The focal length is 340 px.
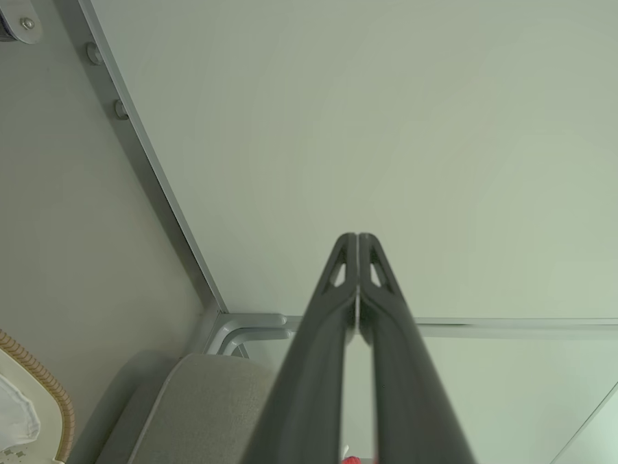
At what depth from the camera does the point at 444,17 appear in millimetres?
427

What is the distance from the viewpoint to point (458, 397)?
3.267 ft

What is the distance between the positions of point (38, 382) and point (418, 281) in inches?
25.52

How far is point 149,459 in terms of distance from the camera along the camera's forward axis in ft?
1.771

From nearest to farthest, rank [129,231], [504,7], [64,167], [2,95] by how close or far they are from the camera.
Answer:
1. [504,7]
2. [2,95]
3. [64,167]
4. [129,231]

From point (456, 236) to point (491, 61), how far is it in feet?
1.064

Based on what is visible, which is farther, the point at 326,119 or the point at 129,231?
the point at 129,231

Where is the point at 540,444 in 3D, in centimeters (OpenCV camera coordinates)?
(84.4, 78.1, 111.4)

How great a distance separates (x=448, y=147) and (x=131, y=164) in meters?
0.623

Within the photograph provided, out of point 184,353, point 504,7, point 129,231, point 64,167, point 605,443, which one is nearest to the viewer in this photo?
point 504,7

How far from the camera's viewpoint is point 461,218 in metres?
0.616

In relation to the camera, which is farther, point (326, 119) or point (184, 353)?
point (184, 353)

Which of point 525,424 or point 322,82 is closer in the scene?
point 322,82

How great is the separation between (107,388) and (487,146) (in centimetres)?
80.3

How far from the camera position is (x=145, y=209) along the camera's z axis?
30.09 inches

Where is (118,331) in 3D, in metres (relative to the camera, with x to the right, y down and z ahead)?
(-0.363, 0.191, 0.684)

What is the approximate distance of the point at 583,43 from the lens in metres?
0.403

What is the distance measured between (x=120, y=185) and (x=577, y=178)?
846mm

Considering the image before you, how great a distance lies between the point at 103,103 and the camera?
64.8cm

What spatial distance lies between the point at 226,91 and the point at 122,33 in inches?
6.92

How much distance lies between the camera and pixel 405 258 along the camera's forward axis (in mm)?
704

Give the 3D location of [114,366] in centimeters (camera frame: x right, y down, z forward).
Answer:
(-36.5, 25.5, 67.4)

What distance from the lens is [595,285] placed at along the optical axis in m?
0.643
